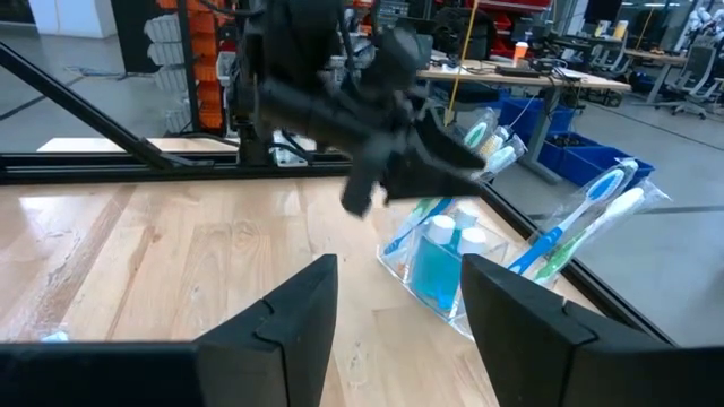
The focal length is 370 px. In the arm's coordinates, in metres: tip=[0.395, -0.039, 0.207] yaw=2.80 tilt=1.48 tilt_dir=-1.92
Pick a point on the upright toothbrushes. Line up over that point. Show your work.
Upright toothbrushes: pixel (562, 256)
Going straight down, the gripper lands: below the image
Offset right in the image ≈ 0.170 m
Offset up in the image ≈ 0.175 m
Image right, in the arm's axes = (cos(yaw), sin(yaw)) = (cos(2.80), sin(2.80)) = (-0.942, 0.335)
Image up, in the arm's axes = (-sin(yaw), cos(yaw)) = (-0.335, -0.942)
Move = offset right × image right + offset up × image up = 0.170 × (-0.942, 0.335) + 0.175 × (-0.335, -0.942) = (-0.219, -0.108) m
Target = tip + move = (0.395, -0.039) + (-0.219, -0.108) = (0.176, -0.147) m
Length of the move = √((-0.219)² + (-0.108)²) = 0.244 m
Lined up already (within 0.02 m)? 0.244 ≥ 0.02, so no
